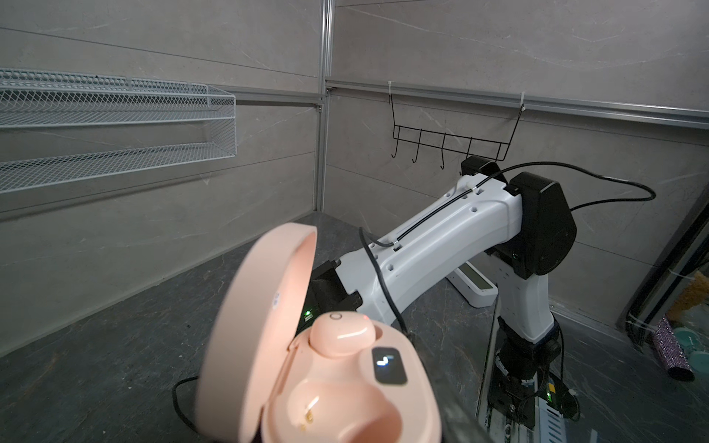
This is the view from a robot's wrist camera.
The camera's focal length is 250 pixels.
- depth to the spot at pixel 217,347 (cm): 6.0
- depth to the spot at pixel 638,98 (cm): 51.8
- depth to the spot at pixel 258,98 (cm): 71.1
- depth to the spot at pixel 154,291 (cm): 58.3
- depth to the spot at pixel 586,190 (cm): 60.5
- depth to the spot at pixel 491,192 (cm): 24.5
